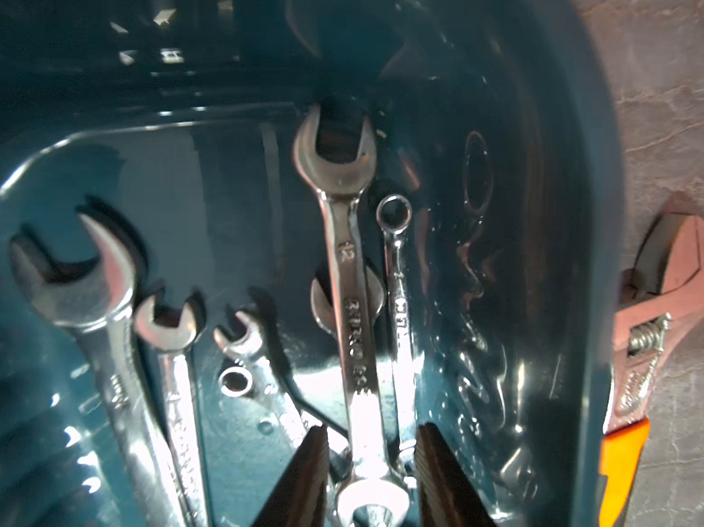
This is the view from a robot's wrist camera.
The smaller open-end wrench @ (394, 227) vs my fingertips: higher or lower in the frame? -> higher
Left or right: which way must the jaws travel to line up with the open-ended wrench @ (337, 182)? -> left
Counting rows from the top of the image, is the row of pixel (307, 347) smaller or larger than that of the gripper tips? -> smaller
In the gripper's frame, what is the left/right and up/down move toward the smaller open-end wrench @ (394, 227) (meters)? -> 0.008 to the right and 0.052 up
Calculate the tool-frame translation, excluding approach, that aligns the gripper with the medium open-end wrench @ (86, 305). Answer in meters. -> 0.092 to the left and 0.034 up
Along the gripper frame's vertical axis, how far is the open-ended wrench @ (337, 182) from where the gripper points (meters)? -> 0.068 up
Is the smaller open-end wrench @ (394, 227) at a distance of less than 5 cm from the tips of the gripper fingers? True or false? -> false
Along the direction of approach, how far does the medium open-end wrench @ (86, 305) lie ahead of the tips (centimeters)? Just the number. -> 1.9
